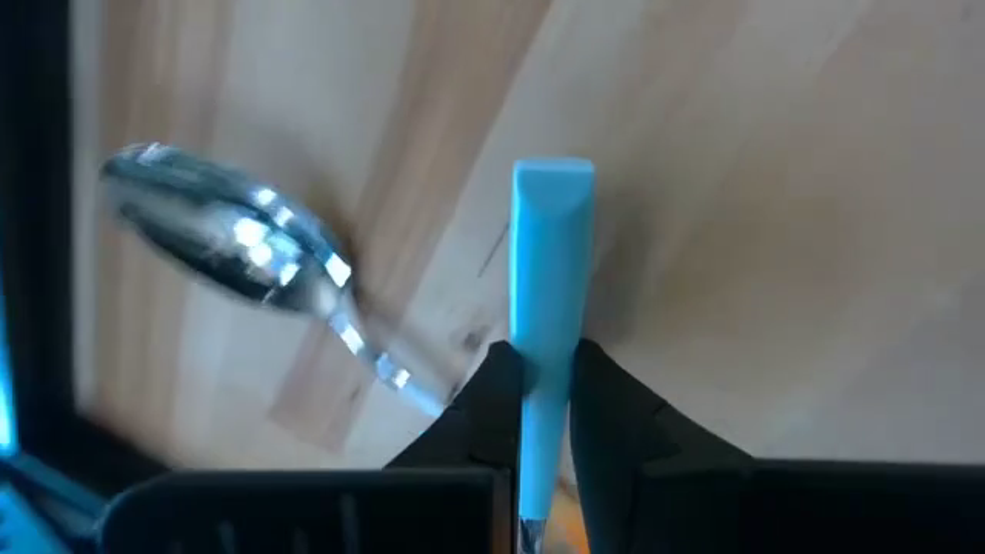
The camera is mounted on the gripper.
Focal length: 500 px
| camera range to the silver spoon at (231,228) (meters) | 0.097 |
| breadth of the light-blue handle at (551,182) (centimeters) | 1.3 |
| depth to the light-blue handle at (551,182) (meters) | 0.078 |
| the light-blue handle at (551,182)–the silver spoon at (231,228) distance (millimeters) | 63 |
